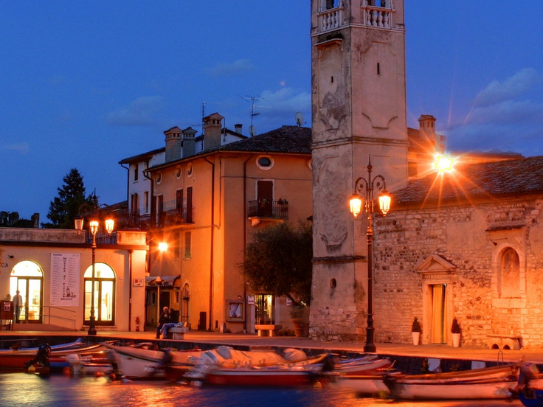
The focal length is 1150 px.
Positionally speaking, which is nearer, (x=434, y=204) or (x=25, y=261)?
(x=434, y=204)

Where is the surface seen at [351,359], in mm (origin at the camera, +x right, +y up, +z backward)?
(2010, -3925, -29197)

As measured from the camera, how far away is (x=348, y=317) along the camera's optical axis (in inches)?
1503

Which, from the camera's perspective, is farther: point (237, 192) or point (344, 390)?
point (237, 192)

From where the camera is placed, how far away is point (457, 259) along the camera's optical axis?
34.3m

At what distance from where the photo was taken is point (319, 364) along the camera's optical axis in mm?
29346

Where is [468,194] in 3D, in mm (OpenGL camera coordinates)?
(5832, 283, -34305)

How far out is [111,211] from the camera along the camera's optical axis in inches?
2452

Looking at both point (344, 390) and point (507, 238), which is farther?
point (507, 238)

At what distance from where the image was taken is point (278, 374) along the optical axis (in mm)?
28340

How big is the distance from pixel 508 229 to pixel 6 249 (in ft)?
70.4

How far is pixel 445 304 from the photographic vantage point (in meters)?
34.8

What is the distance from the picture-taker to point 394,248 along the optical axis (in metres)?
36.8

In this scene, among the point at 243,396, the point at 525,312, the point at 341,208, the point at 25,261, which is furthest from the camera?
the point at 25,261

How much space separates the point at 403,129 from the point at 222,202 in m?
10.9

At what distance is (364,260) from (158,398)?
13.5 meters

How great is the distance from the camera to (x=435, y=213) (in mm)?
35269

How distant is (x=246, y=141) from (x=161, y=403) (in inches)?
993

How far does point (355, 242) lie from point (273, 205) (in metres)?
10.8

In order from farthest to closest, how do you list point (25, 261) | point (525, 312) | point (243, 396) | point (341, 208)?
1. point (25, 261)
2. point (341, 208)
3. point (525, 312)
4. point (243, 396)

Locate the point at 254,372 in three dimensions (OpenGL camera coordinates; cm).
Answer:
(-41, -415, -2838)

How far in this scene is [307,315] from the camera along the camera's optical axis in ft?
150

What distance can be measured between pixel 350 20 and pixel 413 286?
9136mm
